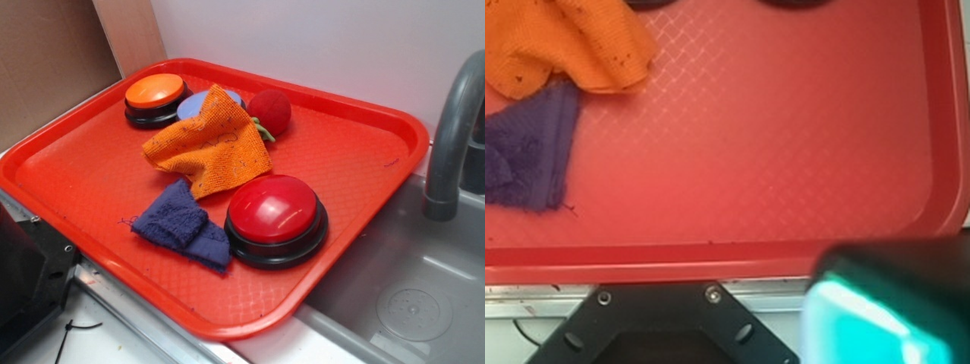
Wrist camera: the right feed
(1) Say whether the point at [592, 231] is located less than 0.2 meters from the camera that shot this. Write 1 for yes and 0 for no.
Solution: 0
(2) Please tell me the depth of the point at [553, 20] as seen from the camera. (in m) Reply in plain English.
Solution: It's roughly 0.255 meters from the lens.
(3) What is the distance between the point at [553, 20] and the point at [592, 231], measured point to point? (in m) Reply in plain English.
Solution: It's about 0.120 meters.
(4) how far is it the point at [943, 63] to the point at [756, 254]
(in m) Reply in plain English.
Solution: About 0.160 meters apart.
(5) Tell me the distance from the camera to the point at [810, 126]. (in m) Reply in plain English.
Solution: The camera is 0.312 meters from the point at [810, 126].
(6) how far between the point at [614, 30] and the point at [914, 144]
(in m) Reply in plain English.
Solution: roughly 0.193 meters
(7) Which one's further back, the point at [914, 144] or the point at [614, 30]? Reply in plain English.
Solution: Farther: the point at [914, 144]
